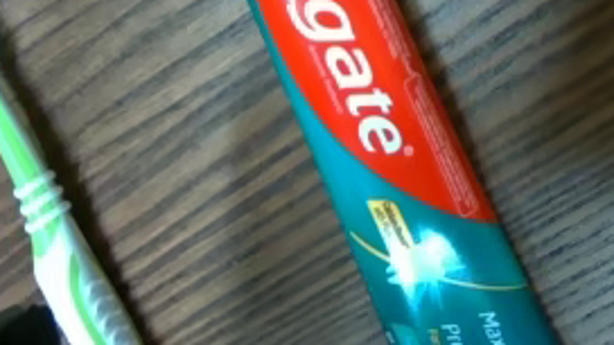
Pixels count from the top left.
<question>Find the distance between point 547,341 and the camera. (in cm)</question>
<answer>13.4 centimeters</answer>
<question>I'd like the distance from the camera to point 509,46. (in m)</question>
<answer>0.124 meters</answer>
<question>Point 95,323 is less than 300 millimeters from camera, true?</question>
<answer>yes</answer>
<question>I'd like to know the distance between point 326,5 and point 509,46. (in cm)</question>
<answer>3.5 centimeters</answer>
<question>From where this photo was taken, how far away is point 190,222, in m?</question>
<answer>0.152 meters</answer>
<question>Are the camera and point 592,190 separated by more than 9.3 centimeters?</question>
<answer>yes</answer>
